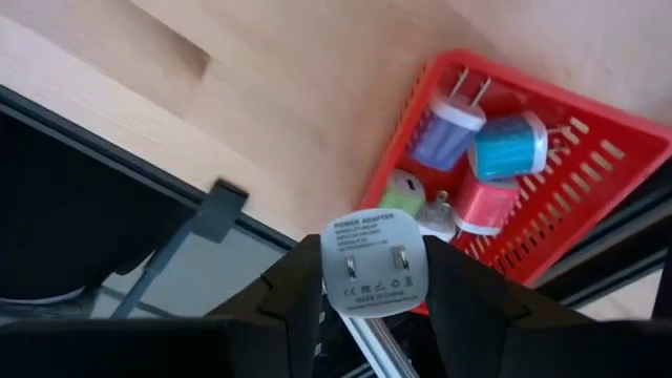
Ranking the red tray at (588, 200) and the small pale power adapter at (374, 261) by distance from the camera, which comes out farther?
The red tray

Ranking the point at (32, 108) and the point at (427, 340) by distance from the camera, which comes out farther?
The point at (427, 340)

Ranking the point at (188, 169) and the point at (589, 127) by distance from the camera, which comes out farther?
The point at (188, 169)

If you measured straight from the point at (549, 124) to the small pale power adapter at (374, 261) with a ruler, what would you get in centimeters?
16.3 centimetres

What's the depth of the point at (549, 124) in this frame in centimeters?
19.7 centimetres

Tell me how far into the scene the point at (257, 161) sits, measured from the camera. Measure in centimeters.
22.4 centimetres

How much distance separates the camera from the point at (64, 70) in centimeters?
19.3 centimetres

